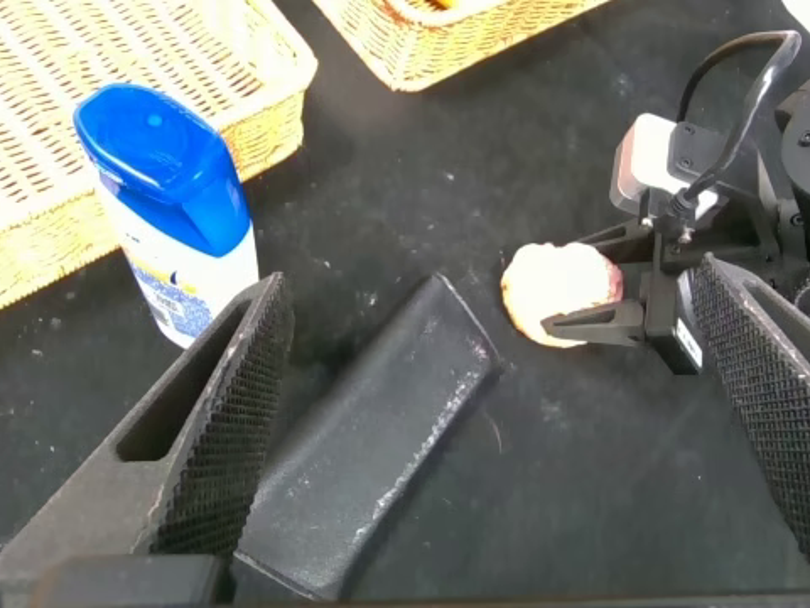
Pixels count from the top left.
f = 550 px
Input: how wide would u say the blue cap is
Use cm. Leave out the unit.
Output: 3.5
